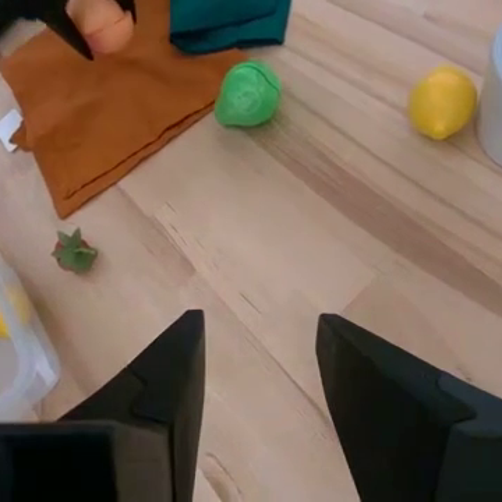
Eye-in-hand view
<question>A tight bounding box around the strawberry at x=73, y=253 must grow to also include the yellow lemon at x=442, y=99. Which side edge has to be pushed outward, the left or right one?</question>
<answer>right</answer>
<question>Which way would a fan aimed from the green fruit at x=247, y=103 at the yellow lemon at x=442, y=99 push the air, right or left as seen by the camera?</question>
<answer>right</answer>
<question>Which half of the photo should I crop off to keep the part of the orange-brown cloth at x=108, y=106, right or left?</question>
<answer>right</answer>
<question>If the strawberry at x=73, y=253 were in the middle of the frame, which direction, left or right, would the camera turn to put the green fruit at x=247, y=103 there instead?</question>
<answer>right</answer>
